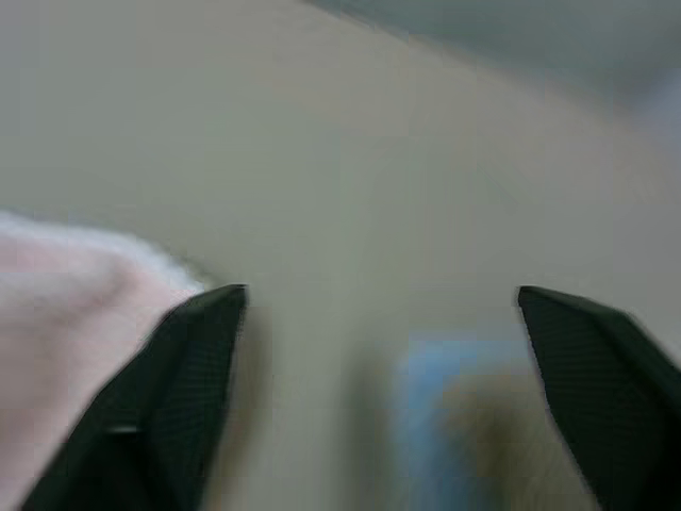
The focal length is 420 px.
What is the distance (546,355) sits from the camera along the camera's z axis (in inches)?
3.60

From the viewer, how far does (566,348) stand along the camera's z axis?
83mm

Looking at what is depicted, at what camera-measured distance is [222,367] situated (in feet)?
0.28

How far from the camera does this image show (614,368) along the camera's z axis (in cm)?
6.9

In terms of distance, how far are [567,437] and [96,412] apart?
84mm

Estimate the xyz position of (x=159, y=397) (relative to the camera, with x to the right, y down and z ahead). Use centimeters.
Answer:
(-2.5, 2.1, 6.0)

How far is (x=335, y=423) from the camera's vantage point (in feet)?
0.49

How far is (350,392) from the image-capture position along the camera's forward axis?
158 millimetres

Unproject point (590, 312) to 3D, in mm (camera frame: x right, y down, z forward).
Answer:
(46, 10, 74)

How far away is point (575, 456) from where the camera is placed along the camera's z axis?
8.0 centimetres

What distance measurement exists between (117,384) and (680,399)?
82 mm

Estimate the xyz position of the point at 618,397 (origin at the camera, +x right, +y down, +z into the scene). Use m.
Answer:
(0.048, 0.024, 0.070)

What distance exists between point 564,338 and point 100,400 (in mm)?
83

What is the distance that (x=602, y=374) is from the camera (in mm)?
73

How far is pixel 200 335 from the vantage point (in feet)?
0.24
